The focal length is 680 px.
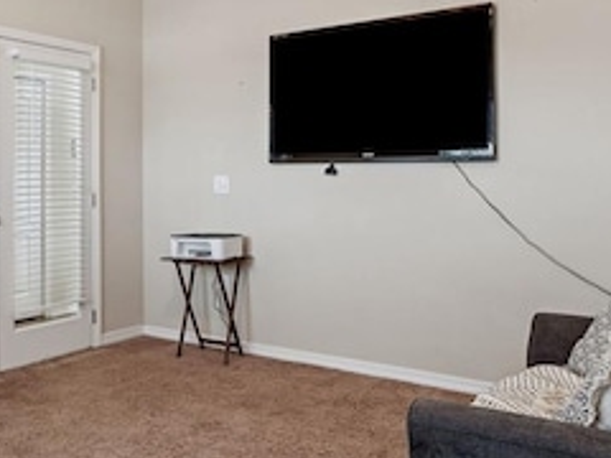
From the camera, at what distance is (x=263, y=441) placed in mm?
3067

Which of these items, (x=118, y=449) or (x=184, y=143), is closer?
(x=118, y=449)

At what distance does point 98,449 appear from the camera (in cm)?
287

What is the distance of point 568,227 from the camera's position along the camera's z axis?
367 cm

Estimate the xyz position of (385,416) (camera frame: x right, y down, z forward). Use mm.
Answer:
(346, 880, 3455)

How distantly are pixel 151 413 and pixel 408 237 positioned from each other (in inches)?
68.2

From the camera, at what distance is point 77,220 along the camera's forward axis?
446 cm

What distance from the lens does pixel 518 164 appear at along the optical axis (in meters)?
3.77

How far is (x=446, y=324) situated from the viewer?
3.96 metres

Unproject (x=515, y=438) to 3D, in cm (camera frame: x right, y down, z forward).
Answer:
(42, 43, 156)

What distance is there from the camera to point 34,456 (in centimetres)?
276

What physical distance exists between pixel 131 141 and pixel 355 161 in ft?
5.72

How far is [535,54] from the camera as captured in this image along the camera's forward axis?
3698 millimetres

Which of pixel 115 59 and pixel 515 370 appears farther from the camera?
pixel 115 59

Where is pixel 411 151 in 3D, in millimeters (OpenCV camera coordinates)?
(562, -454, 3977)

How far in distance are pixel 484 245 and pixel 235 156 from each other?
1.69 metres

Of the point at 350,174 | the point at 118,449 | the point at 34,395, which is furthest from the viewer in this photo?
the point at 350,174

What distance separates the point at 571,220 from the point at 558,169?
0.86ft

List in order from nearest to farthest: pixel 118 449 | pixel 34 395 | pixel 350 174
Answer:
pixel 118 449
pixel 34 395
pixel 350 174

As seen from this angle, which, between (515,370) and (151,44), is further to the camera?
(151,44)

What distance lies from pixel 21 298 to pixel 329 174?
2067 mm

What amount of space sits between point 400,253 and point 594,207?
3.29 feet

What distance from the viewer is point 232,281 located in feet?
15.2
